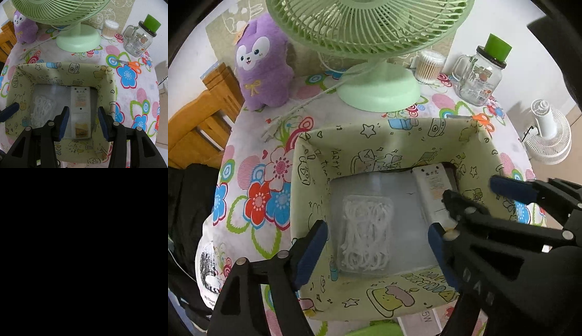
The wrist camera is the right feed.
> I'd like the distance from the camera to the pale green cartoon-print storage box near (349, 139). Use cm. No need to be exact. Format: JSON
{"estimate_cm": 13}
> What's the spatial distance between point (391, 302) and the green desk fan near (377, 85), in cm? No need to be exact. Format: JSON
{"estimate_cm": 31}
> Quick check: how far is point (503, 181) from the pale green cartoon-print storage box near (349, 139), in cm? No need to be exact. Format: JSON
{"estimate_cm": 14}
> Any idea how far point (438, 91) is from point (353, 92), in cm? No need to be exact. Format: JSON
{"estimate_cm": 19}
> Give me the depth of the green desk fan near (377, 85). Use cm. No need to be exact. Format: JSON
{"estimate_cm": 26}
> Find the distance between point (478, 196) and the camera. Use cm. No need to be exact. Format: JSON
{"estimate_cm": 16}
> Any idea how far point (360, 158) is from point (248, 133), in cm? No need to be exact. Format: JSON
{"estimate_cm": 27}
